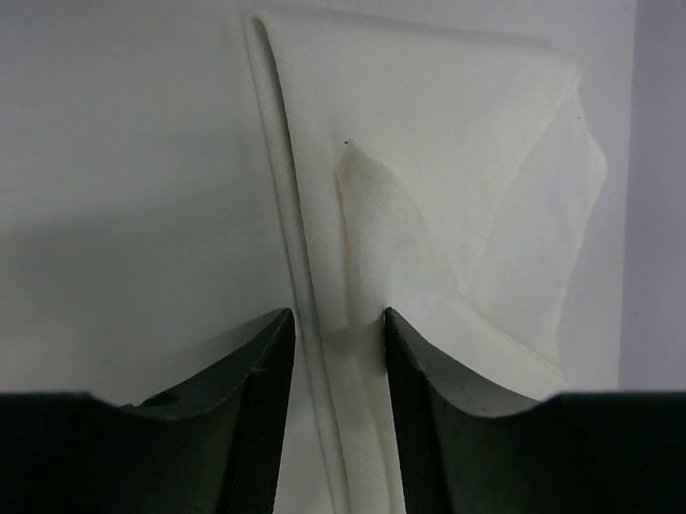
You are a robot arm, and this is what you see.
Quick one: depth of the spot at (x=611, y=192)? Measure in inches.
15.7
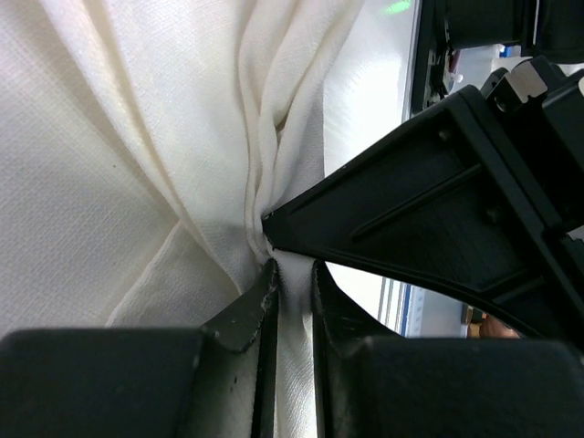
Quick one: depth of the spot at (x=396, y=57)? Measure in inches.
10.4
